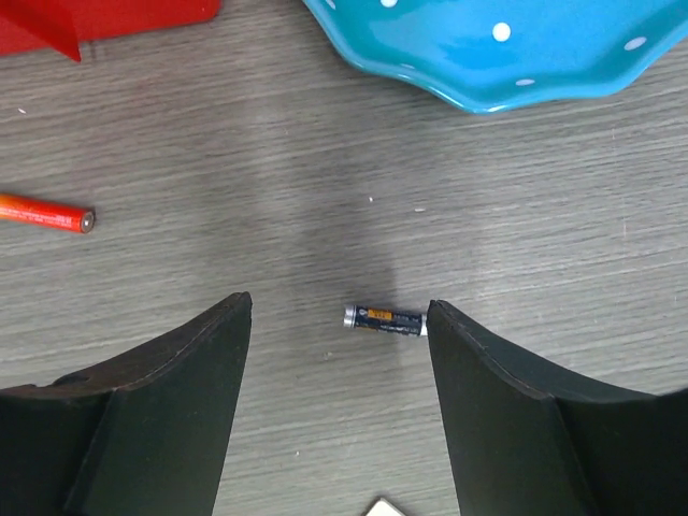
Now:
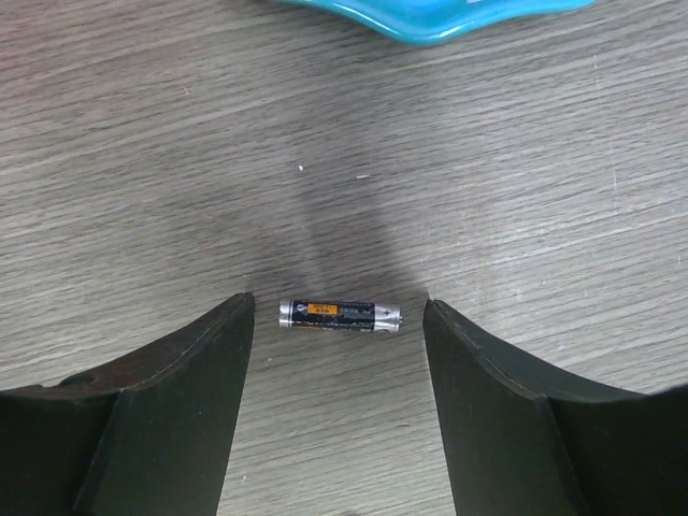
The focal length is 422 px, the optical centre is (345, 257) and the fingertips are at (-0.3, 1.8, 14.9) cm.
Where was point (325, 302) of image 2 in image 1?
[382, 309]
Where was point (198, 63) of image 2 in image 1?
[297, 111]
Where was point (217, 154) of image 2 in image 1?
[305, 182]
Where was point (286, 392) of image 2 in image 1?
[340, 383]
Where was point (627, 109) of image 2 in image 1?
[637, 173]
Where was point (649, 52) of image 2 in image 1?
[657, 129]
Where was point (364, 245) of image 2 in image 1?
[416, 266]
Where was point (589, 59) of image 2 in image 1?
[608, 131]
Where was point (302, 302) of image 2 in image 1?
[363, 308]
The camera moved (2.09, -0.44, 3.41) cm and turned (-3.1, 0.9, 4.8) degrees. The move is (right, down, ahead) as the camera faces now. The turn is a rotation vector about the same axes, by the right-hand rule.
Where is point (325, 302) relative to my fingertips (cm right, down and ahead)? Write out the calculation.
Match in image 1: (382, 309)
Lens distortion: small
With the camera's turn undone = (382, 309) rotated by (3.1, -0.9, -4.8) degrees = (378, 283)
Shift in x = 378 - 325 = 53 px
Pixels from centre = 378 - 345 = 33 px
Depth = (focal length × move right - pixels from centre × move ahead) / shift = (422 × 2.09 - 33 × 3.41) / 53 = (881.98 - 112.53) / 53 = 769.45 / 53 = 14.5 cm
Right of the camera = (x - centre x) × depth / focal length = (325 - 345) × 14.5 / 422 = -0.7 cm
Down from the camera = (y - centre y) × depth / focal length = (302 - 257) × 14.5 / 422 = 1.5 cm
From the fingertips = (right, down, depth) - fingertips = (-0.7, 1.5, 14.5) - (-0.3, 1.8, 14.9) = (-0.4, -0.3, -0.4) cm
Between the fingers? yes
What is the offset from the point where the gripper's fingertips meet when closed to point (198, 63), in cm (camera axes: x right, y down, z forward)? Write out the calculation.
Match in image 1: (297, 111)
Lens distortion: small
With the camera's turn undone = (297, 111) rotated by (3.1, -0.9, -4.8) degrees = (276, 90)
Shift in x = 276 - 198 = 78 px
Pixels from centre = 276 - 345 = -69 px
Depth = (focal length × move right - pixels from centre × move ahead) / shift = (422 × 2.09 - (-69) × 3.41) / 78 = (881.98 - (-235.29)) / 78 = 1117.27 / 78 = 14.3 cm
Right of the camera = (x - centre x) × depth / focal length = (198 - 345) × 14.3 / 422 = -5.0 cm
Down from the camera = (y - centre y) × depth / focal length = (63 - 257) × 14.3 / 422 = -6.6 cm
From the fingertips = (right, down, depth) - fingertips = (-5.0, -6.6, 14.3) - (-0.3, 1.8, 14.9) = (-4.7, -8.4, -0.6) cm
Between the fingers? no
